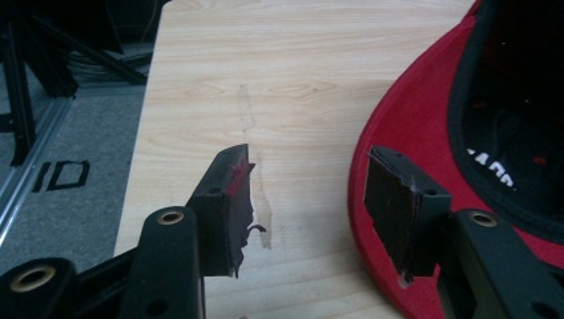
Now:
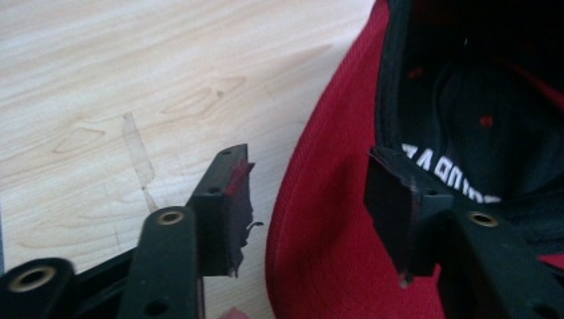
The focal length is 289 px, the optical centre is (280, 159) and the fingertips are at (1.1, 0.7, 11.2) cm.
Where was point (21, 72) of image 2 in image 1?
[177, 45]
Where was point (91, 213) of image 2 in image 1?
[202, 135]
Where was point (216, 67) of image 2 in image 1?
[316, 73]
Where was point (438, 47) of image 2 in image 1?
[500, 95]
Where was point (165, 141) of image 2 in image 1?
[267, 107]
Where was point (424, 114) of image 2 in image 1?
[485, 129]
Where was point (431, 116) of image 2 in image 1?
[491, 131]
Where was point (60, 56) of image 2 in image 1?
[205, 43]
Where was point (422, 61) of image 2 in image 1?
[486, 100]
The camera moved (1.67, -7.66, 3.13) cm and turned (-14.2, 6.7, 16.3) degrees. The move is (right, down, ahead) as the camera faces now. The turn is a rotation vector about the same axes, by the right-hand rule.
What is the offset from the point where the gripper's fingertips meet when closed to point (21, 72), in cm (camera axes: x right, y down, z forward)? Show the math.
Same point in image 1: (177, 45)
Lens distortion: small
Corrected for the turn = (177, 45) rotated by (14.2, -6.7, -16.3) degrees = (75, -10)
Disparity in y = -10 − 72 = -82 px
Pixels from centre = -10 − 159 = -169 px
Depth = (focal length × move down − pixels from centre × move ahead) ÷ disparity = (289 × (-7.66) − (-169) × 3.13) ÷ (-82) = (-2213.74 − (-528.97)) ÷ (-82) = -1684.77 ÷ (-82) = 20.5 cm
Right of the camera = (x − centre x) × depth ÷ focal length = (21 − 280) × 20.5 ÷ 289 = -18.4 cm
Down from the camera = (y − centre y) × depth ÷ focal length = (72 − 159) × 20.5 ÷ 289 = -6.2 cm
Offset = (right, down, depth) − fingertips = (-18.4, -6.2, 20.5) − (1.1, 0.7, 11.2) = (-19.5, -6.9, 9.3) cm
Would closing now pinch that exact spot? no
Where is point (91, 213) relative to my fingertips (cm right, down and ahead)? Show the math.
Same point in image 1: (202, 135)
Lens distortion: small
Corrected for the turn = (202, 135) rotated by (14.2, -6.7, -16.3) degrees = (146, 89)
Disparity in y = 89 − 213 = -124 px
Pixels from centre = 89 − 159 = -70 px
Depth = (focal length × move down − pixels from centre × move ahead) ÷ disparity = (289 × (-7.66) − (-70) × 3.13) ÷ (-124) = (-2213.74 − (-219.1)) ÷ (-124) = -1994.64 ÷ (-124) = 16.1 cm
Right of the camera = (x − centre x) × depth ÷ focal length = (91 − 280) × 16.1 ÷ 289 = -10.5 cm
Down from the camera = (y − centre y) × depth ÷ focal length = (213 − 159) × 16.1 ÷ 289 = 3.0 cm
Offset = (right, down, depth) − fingertips = (-10.5, 3.0, 16.1) − (1.1, 0.7, 11.2) = (-11.6, 2.3, 4.9) cm
Would closing now pinch that exact spot? no
